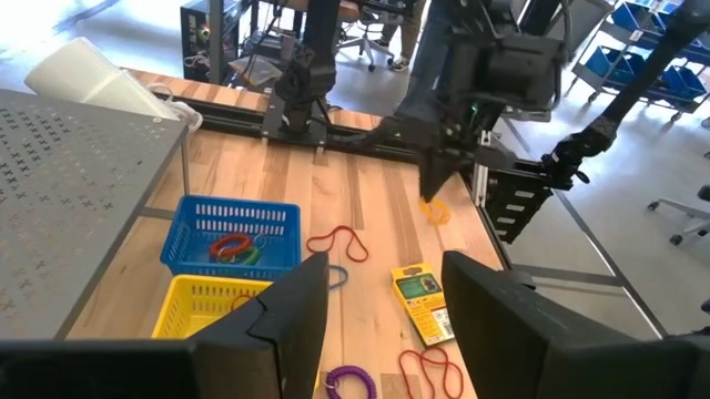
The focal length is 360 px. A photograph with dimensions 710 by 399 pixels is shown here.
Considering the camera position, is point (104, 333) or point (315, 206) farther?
point (315, 206)

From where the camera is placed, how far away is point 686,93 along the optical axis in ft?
12.89

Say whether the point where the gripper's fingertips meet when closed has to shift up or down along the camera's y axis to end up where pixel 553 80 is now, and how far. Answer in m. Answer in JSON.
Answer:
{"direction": "up", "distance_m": 0.146}

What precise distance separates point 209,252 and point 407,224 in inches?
12.48

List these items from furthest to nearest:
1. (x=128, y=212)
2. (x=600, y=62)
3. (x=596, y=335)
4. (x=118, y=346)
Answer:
1. (x=600, y=62)
2. (x=128, y=212)
3. (x=596, y=335)
4. (x=118, y=346)

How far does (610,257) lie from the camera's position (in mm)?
2194

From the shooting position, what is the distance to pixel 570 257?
211.2 cm

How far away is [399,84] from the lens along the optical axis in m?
3.23

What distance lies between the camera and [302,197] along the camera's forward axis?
0.60 meters

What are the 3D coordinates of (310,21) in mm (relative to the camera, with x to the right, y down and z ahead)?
(-76, -292, 574)

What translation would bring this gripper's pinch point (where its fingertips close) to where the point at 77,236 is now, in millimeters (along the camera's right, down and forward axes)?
(-222, 7, 160)

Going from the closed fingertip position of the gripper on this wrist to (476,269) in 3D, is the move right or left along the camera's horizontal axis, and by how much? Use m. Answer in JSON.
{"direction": "right", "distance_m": 0.020}

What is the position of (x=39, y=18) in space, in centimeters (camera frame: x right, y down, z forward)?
(-230.0, -133.7, 257.8)

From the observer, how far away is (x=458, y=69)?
1.353ft

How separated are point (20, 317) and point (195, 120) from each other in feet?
1.48

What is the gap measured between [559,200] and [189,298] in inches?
108.93

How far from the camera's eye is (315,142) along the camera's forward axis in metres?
0.70

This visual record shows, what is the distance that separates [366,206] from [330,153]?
0.16 m

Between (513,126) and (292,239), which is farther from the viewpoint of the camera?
(513,126)

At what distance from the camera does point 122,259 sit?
0.43 metres

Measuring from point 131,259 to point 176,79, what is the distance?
0.50 metres

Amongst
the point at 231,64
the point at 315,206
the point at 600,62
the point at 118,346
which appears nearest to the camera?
the point at 118,346

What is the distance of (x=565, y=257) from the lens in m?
2.10

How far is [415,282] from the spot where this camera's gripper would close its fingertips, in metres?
0.41

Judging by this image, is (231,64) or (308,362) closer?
(308,362)

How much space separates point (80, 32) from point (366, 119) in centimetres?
283.5

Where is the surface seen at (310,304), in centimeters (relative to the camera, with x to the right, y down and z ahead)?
(-1.0, 2.2, 7.7)
